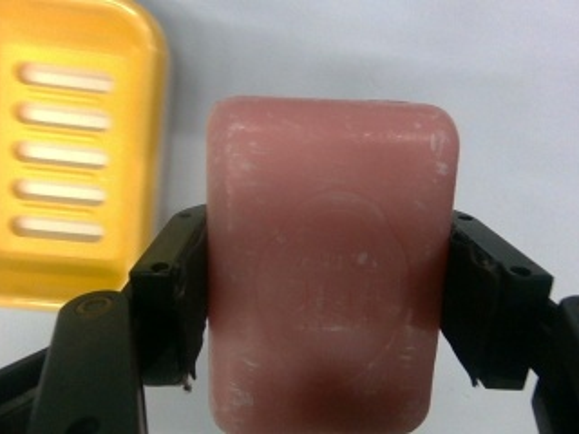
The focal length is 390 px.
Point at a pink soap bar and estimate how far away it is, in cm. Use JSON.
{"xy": [332, 170], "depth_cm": 7.5}
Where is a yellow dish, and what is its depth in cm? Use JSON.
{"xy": [37, 75], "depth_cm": 17.3}
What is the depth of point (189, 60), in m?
0.190
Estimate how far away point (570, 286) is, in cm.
22.8
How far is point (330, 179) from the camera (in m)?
0.076
